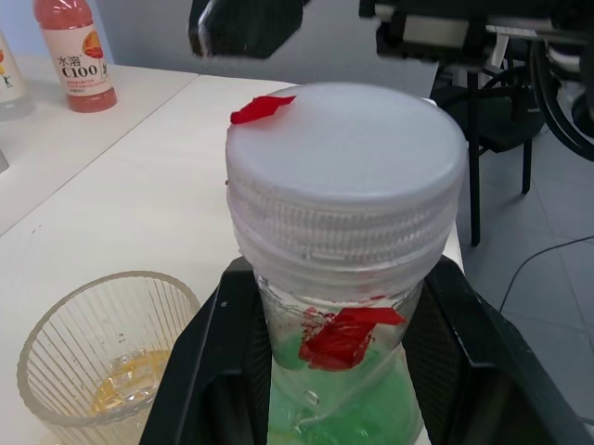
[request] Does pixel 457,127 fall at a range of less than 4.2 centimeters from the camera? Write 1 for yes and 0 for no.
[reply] 0
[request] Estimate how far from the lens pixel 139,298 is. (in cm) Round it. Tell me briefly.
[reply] Around 18 centimeters.
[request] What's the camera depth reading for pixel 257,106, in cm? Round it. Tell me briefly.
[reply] 7 centimeters, roughly.
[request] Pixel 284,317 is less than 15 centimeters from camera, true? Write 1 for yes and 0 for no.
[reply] 1
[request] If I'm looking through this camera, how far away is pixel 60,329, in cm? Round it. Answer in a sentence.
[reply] That's 16 centimeters.
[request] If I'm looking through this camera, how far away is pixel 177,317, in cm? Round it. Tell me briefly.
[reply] Maybe 18 centimeters.
